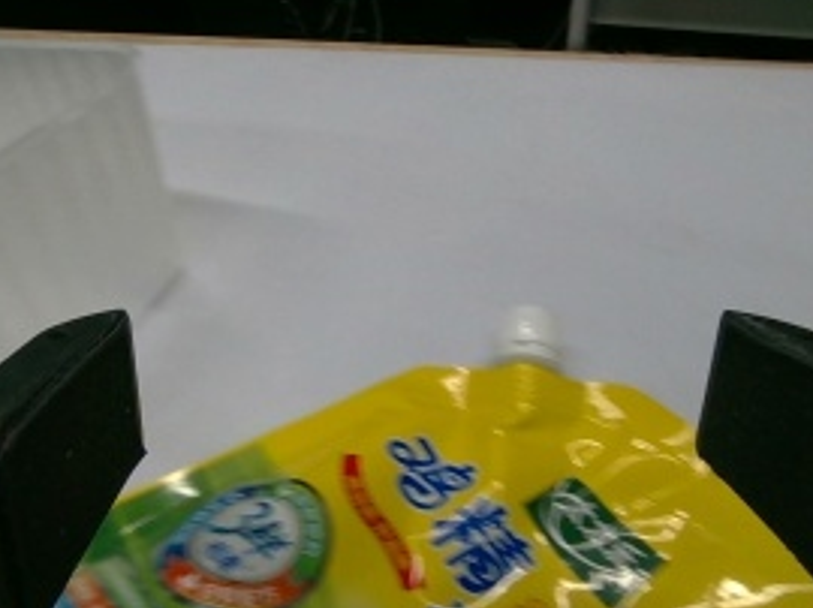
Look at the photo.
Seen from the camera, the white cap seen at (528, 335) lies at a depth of 21 cm.
